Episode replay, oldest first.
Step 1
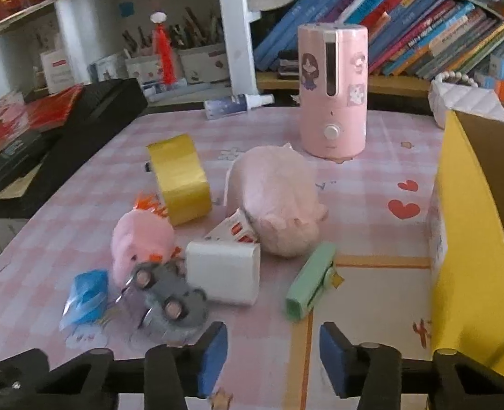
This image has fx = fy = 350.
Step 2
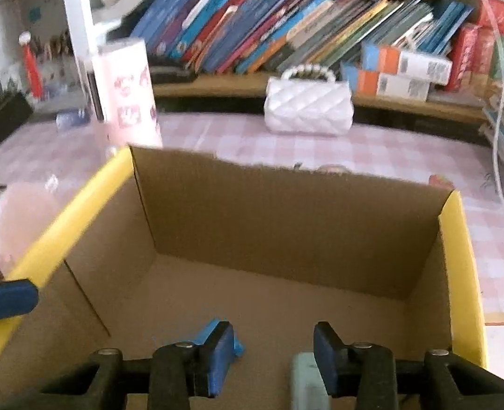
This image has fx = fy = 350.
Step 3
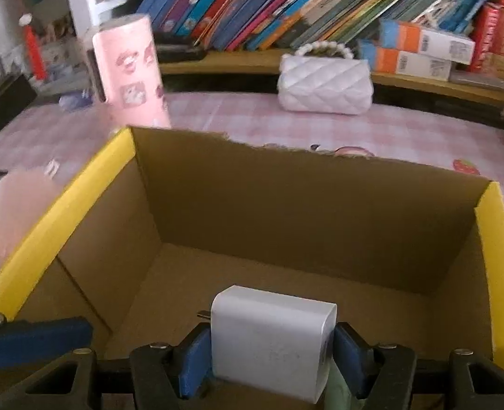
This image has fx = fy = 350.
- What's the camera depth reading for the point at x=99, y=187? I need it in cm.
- 20.3 centimeters from the camera.
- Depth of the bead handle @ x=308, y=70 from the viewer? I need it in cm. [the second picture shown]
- The camera is 54.1 centimeters from the bead handle @ x=308, y=70.
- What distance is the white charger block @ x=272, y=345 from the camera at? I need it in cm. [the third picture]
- Roughly 11.0 centimeters.
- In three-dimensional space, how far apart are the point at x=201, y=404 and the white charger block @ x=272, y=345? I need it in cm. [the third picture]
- Approximately 12.6 centimeters.
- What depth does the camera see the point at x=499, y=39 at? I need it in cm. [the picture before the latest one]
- Estimated at 46.7 centimeters.
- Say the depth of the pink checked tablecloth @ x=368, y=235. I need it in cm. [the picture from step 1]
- Looks like 30.6 centimeters.
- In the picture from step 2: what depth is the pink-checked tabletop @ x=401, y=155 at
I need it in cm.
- 45.1 centimeters or so.
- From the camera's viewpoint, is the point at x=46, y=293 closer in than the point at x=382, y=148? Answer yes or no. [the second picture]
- yes
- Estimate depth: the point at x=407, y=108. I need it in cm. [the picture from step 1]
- 58.6 centimeters.
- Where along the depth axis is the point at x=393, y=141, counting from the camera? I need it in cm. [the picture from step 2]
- 48.3 centimeters from the camera.
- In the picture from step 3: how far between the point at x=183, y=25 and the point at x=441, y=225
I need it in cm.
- Roughly 53.7 centimeters in a straight line.
